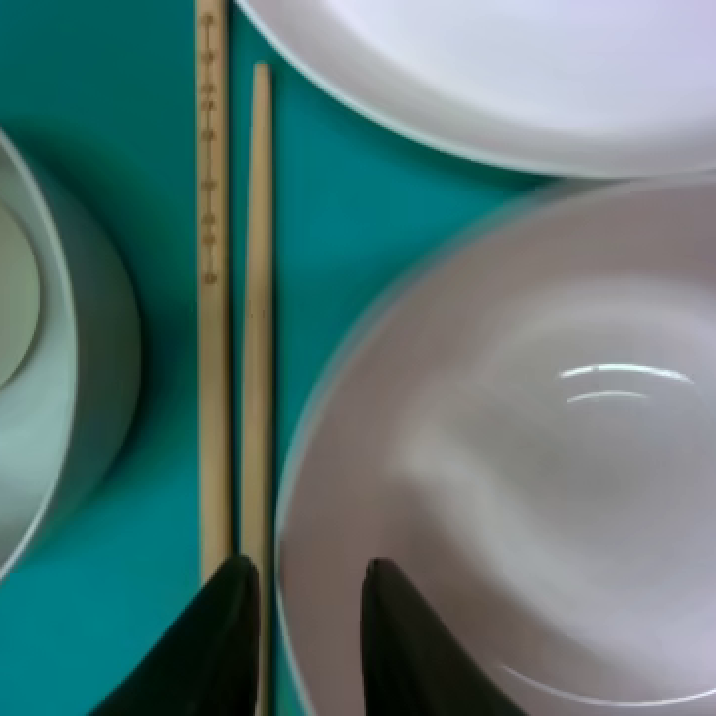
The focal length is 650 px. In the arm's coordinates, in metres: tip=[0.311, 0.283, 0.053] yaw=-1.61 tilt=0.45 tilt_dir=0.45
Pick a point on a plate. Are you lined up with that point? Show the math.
Plate: pixel (641, 88)
Going straight down, the gripper lands at: (337, 537)
Error right in the picture ≈ 0.057 m
Error up in the picture ≈ 0.087 m
Picture right, in the arm's axes = (cos(yaw), sin(yaw)) = (cos(-1.61), sin(-1.61)) = (-0.039, -0.999)
Picture up, in the arm's axes = (-sin(yaw), cos(yaw)) = (0.999, -0.039)
Move = error right × picture right + error up × picture up = 0.057 × (-0.039, -0.999) + 0.087 × (0.999, -0.039) = (0.085, -0.060) m
Goal = tip + move = (0.311, 0.283) + (0.085, -0.060) = (0.396, 0.223) m
Distance to move = √(0.085² + (-0.060)²) = 0.104 m
Lined up (within 0.02 m)? 0.104 ≥ 0.02, so no
